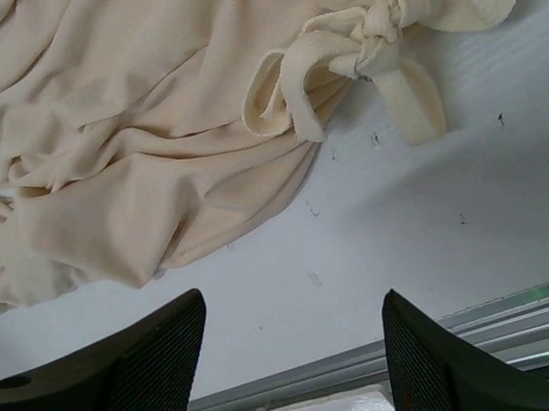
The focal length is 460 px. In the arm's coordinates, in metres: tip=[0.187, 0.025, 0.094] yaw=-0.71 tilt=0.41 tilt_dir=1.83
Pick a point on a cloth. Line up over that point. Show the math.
Cloth: pixel (110, 150)
Going straight down, the gripper lands at: (361, 175)
Gap right in the picture ≈ -0.131 m
Gap up in the picture ≈ -0.004 m
Picture right, in the arm's axes = (cos(yaw), sin(yaw)) = (cos(-0.71), sin(-0.71)) = (0.758, -0.652)
Picture up, in the arm's axes = (-sin(yaw), cos(yaw)) = (0.652, 0.758)
Move = gap right × picture right + gap up × picture up = -0.131 × (0.758, -0.652) + (-0.004) × (0.652, 0.758) = (-0.102, 0.082) m
Goal = tip + move = (0.187, 0.025) + (-0.102, 0.082) = (0.085, 0.107) m
Length of the move = √((-0.102)² + 0.082²) = 0.131 m
Lined up before moving (within 0.02 m)? 0.131 ≥ 0.02, so no
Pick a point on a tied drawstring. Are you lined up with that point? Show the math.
Tied drawstring: pixel (351, 43)
Going straight down, the gripper lands at: (361, 175)
Gap right in the picture ≈ 0.002 m
Gap up in the picture ≈ 0.068 m
Picture right, in the arm's axes = (cos(yaw), sin(yaw)) = (cos(-0.71), sin(-0.71)) = (0.758, -0.652)
Picture up, in the arm's axes = (-sin(yaw), cos(yaw)) = (0.652, 0.758)
Move = gap right × picture right + gap up × picture up = 0.002 × (0.758, -0.652) + 0.068 × (0.652, 0.758) = (0.046, 0.050) m
Goal = tip + move = (0.187, 0.025) + (0.046, 0.050) = (0.233, 0.075) m
Length of the move = √(0.046² + 0.050²) = 0.068 m
Lined up (within 0.02 m)? 0.068 ≥ 0.02, so no
